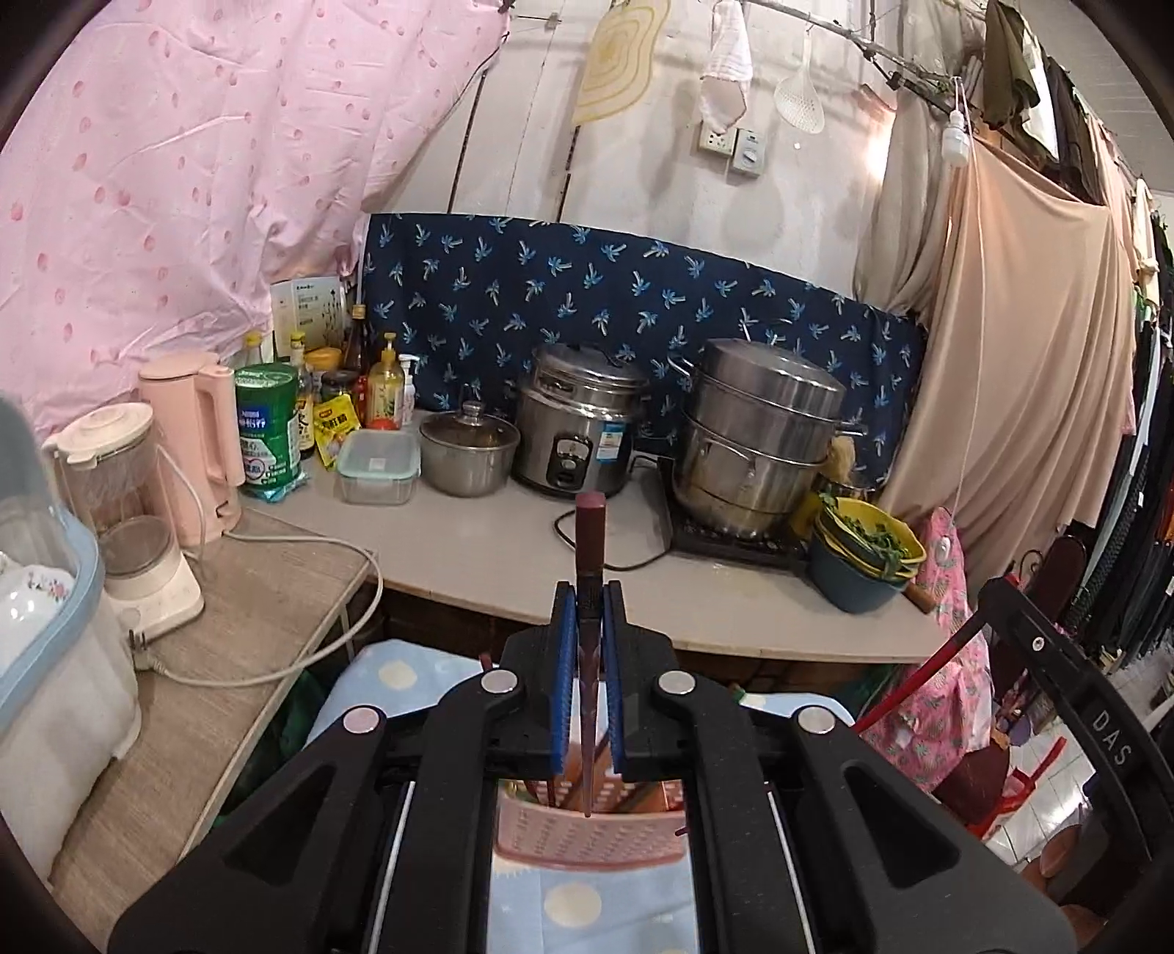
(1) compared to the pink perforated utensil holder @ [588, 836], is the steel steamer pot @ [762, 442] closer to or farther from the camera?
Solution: farther
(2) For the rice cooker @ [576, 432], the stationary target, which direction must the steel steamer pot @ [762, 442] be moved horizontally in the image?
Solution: left
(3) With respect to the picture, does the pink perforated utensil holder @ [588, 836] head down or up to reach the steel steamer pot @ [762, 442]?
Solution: up
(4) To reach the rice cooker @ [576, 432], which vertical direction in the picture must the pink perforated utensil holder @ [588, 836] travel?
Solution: up
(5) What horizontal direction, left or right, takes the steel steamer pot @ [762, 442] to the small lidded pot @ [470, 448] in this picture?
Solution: left
